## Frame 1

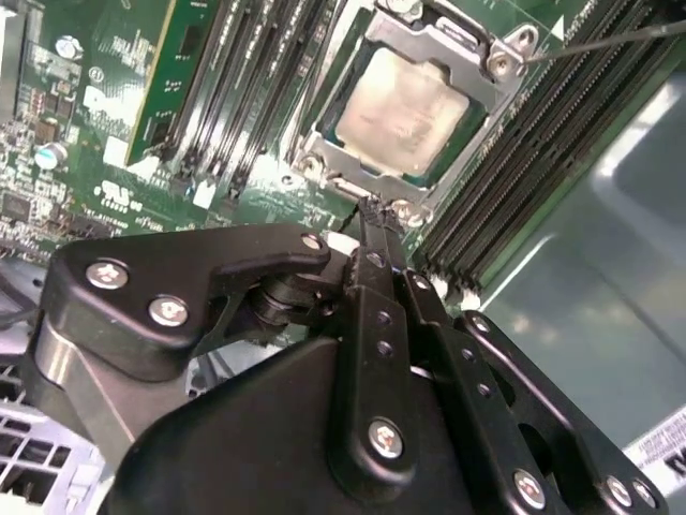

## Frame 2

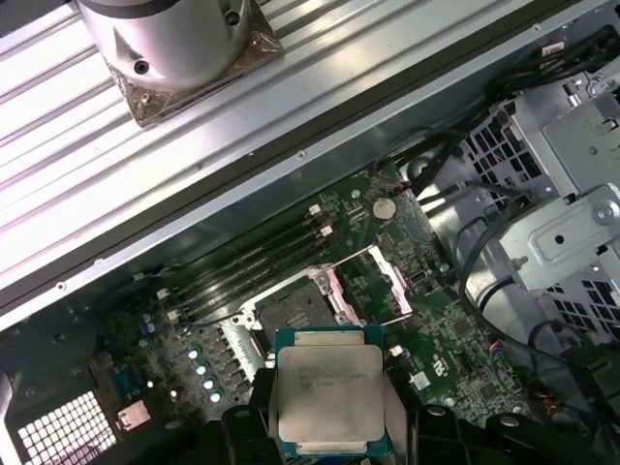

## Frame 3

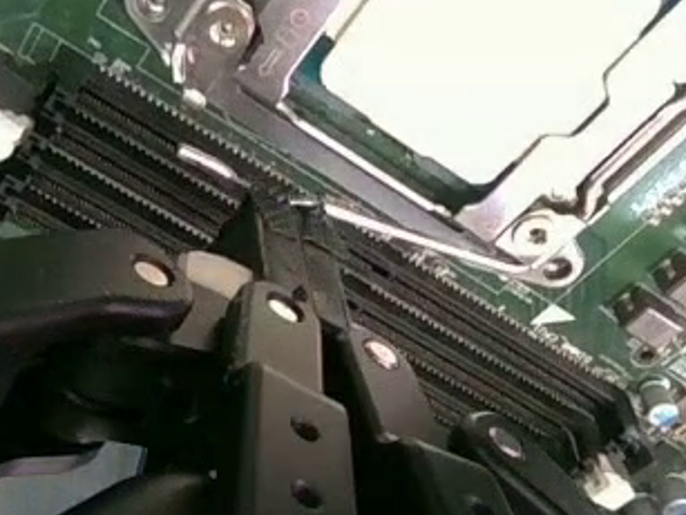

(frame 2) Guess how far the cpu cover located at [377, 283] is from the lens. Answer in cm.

33.6

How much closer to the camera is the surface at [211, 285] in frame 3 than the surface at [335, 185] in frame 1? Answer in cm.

6.0

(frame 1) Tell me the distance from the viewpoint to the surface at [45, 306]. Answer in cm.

6.8

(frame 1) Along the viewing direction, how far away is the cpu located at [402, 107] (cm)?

16.4

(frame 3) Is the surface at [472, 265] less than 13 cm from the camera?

No

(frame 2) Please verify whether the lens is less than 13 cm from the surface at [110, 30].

No

